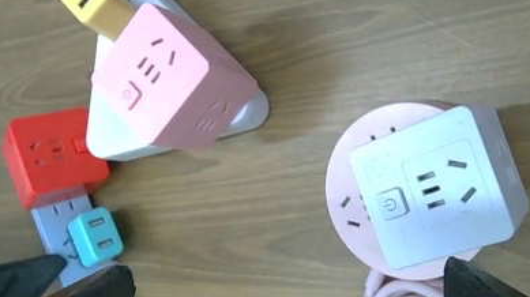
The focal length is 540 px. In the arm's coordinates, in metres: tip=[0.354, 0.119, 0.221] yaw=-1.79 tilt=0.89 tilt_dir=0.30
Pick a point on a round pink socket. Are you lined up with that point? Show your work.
Round pink socket: pixel (349, 214)
Spot straight below the gripper: (414, 219)
Gap right in the image ≈ -0.061 m
Gap up in the image ≈ -0.011 m
Image right, in the arm's axes = (cos(yaw), sin(yaw)) = (cos(-1.79), sin(-1.79)) = (-0.217, -0.976)
Image up, in the arm's axes = (-sin(yaw), cos(yaw)) = (0.976, -0.217)
Move = gap right · image right + gap up · image up = -0.061 · (-0.217, -0.976) + (-0.011) · (0.976, -0.217) = (0.003, 0.062) m
Target = tip + move = (0.354, 0.119) + (0.003, 0.062) = (0.357, 0.181) m
Distance to move = √(0.003² + 0.062²) = 0.062 m
Lined up (within 0.02 m)? 0.062 ≥ 0.02, so no
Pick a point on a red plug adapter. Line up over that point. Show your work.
Red plug adapter: pixel (49, 162)
Spot straight below the gripper: (414, 219)
Gap right in the image ≈ -0.303 m
Gap up in the image ≈ 0.018 m
Image right, in the arm's axes = (cos(yaw), sin(yaw)) = (cos(-1.79), sin(-1.79)) = (-0.217, -0.976)
Image up, in the arm's axes = (-sin(yaw), cos(yaw)) = (0.976, -0.217)
Move = gap right · image right + gap up · image up = -0.303 · (-0.217, -0.976) + 0.018 · (0.976, -0.217) = (0.083, 0.292) m
Target = tip + move = (0.354, 0.119) + (0.083, 0.292) = (0.437, 0.411) m
Distance to move = √(0.083² + 0.292²) = 0.304 m
Lined up already (within 0.02 m)? 0.304 ≥ 0.02, so no
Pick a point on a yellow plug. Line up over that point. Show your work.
Yellow plug: pixel (94, 3)
Spot straight below the gripper: (414, 219)
Gap right in the image ≈ -0.201 m
Gap up in the image ≈ 0.117 m
Image right, in the arm's axes = (cos(yaw), sin(yaw)) = (cos(-1.79), sin(-1.79)) = (-0.217, -0.976)
Image up, in the arm's axes = (-sin(yaw), cos(yaw)) = (0.976, -0.217)
Move = gap right · image right + gap up · image up = -0.201 · (-0.217, -0.976) + 0.117 · (0.976, -0.217) = (0.158, 0.171) m
Target = tip + move = (0.354, 0.119) + (0.158, 0.171) = (0.512, 0.290) m
Distance to move = √(0.158² + 0.171²) = 0.233 m
Lined up already (within 0.02 m)? 0.233 ≥ 0.02, so no
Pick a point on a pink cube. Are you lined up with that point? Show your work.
Pink cube: pixel (168, 76)
Spot straight below the gripper: (414, 219)
Gap right in the image ≈ -0.135 m
Gap up in the image ≈ 0.069 m
Image right, in the arm's axes = (cos(yaw), sin(yaw)) = (cos(-1.79), sin(-1.79)) = (-0.217, -0.976)
Image up, in the arm's axes = (-sin(yaw), cos(yaw)) = (0.976, -0.217)
Move = gap right · image right + gap up · image up = -0.135 · (-0.217, -0.976) + 0.069 · (0.976, -0.217) = (0.097, 0.117) m
Target = tip + move = (0.354, 0.119) + (0.097, 0.117) = (0.451, 0.236) m
Distance to move = √(0.097² + 0.117²) = 0.152 m
Lined up (within 0.02 m)? 0.152 ≥ 0.02, so no
